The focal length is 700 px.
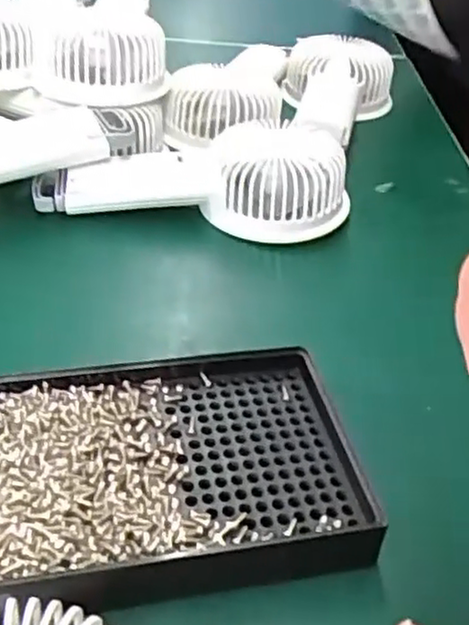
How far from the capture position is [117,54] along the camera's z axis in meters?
0.42

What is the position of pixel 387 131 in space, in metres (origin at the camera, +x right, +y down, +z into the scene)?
(0.115, -0.137, 0.528)

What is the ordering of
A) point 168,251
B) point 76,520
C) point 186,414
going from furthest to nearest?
1. point 168,251
2. point 186,414
3. point 76,520

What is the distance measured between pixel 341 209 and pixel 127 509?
9.25 inches

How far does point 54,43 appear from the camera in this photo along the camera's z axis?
44.1 cm

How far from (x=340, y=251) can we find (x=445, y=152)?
152mm

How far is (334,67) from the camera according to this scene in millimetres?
524

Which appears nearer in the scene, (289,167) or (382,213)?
(289,167)

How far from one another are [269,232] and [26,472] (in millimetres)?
207

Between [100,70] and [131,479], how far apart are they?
294mm

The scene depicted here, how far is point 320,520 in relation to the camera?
0.25 metres

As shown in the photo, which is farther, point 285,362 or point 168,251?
point 168,251

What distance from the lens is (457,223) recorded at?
1.427 feet

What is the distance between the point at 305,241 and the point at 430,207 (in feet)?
0.33

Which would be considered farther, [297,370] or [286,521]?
[297,370]

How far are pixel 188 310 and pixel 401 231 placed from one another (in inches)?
5.97

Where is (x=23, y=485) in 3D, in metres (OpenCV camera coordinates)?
(-0.072, 0.059, 0.238)

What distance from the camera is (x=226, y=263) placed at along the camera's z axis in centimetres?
39.1

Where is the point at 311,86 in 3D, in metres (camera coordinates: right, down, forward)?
(0.058, -0.172, 0.531)

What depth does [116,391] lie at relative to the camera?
0.28 metres

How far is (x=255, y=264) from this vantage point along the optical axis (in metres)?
0.40

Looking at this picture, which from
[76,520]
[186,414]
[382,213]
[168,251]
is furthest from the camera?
[382,213]

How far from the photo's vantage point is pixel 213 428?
0.28 meters
